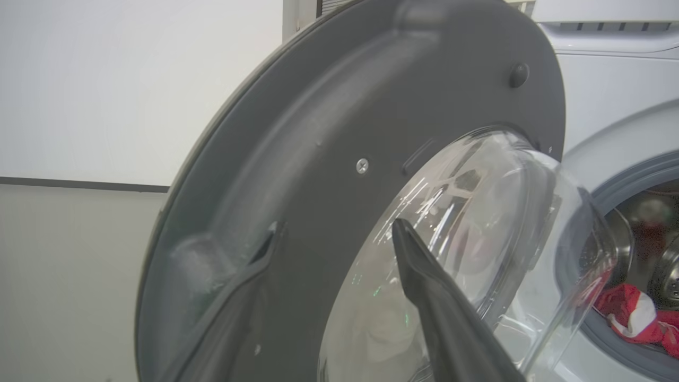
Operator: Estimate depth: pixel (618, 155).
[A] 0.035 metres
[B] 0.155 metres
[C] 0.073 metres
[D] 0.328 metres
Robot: [D] 0.328 metres
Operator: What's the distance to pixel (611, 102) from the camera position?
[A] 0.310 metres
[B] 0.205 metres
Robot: [A] 0.310 metres
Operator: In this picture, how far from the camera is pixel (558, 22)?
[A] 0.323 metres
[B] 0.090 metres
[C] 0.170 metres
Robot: [A] 0.323 metres
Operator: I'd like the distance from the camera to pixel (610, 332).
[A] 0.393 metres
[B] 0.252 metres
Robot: [A] 0.393 metres
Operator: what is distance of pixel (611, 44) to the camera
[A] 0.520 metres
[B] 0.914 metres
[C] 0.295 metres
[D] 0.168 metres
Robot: [C] 0.295 metres
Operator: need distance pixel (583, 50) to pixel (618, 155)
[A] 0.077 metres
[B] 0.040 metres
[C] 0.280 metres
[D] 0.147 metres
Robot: [D] 0.147 metres
